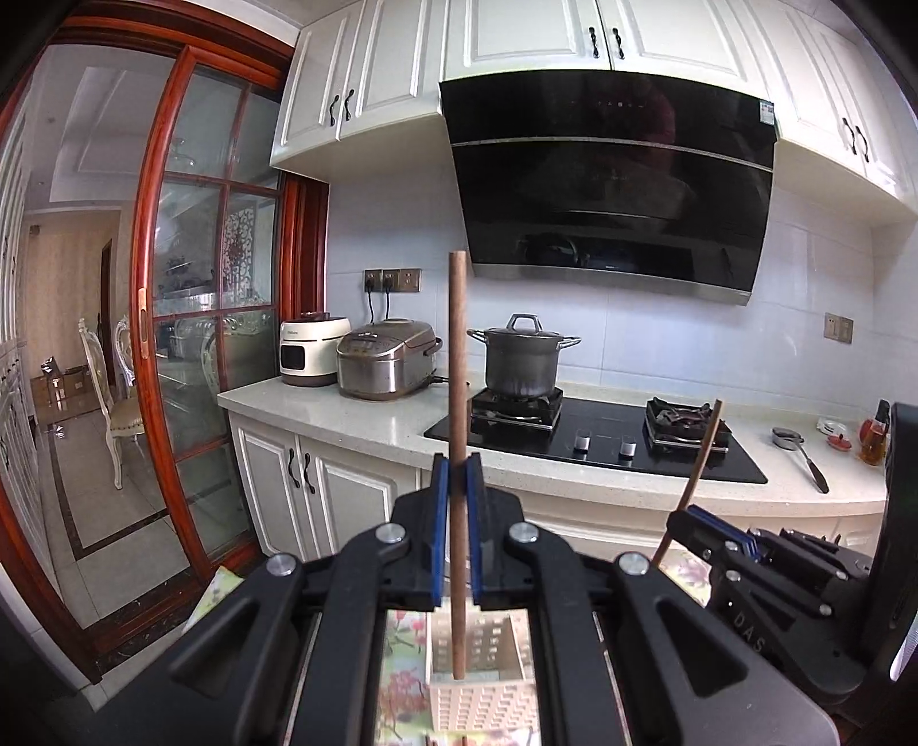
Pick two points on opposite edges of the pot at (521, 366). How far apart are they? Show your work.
Physical size ≈ 25.3 cm
Opposite edges: (486, 369), (579, 337)
Size in the image = √((579 - 486)² + (369 - 337)²) = 98 px
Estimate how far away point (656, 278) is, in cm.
88.5
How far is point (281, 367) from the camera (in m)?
1.134
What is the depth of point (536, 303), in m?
1.145
